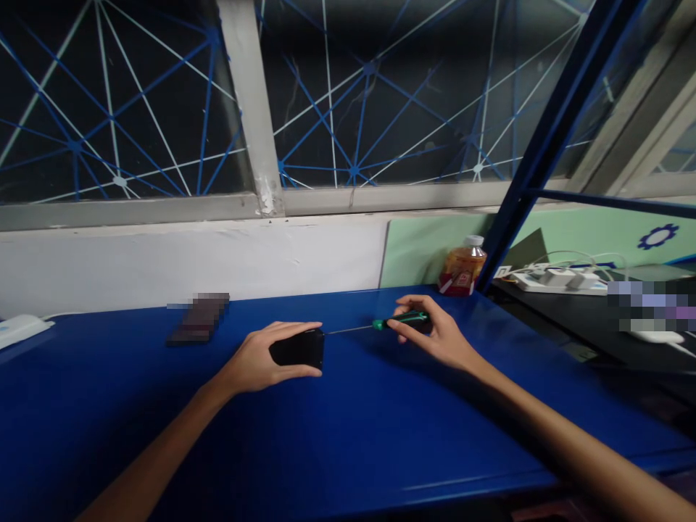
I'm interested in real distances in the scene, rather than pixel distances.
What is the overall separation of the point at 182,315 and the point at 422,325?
42.9 cm

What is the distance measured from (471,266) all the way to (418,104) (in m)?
0.440

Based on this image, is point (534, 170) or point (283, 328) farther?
point (534, 170)

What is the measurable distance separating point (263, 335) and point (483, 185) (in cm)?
66.1

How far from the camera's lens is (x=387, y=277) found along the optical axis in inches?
22.77

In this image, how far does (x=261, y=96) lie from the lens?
33.4 cm

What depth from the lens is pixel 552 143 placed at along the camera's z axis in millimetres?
411

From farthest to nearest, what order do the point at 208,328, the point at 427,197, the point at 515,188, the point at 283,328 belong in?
the point at 427,197, the point at 515,188, the point at 208,328, the point at 283,328

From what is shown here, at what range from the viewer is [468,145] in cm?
53.2

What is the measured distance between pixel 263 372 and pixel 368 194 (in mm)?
499

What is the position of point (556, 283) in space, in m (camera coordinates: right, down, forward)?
(0.459, 0.064, 0.574)

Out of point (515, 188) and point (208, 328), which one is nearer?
point (208, 328)

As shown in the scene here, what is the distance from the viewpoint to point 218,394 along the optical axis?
9.02 inches

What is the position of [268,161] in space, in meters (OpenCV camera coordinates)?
(-0.154, -0.252, 0.403)

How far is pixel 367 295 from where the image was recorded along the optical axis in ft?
1.951

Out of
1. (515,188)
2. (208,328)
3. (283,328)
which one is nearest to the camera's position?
(283,328)

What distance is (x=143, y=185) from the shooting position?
0.387 m

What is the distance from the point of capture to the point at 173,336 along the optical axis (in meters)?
0.373

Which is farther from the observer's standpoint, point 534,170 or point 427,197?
point 427,197

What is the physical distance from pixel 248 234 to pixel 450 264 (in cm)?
43.4

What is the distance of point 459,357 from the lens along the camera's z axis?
0.958 feet

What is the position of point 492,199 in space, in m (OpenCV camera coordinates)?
(0.358, -0.207, 0.617)

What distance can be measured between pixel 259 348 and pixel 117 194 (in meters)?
0.493
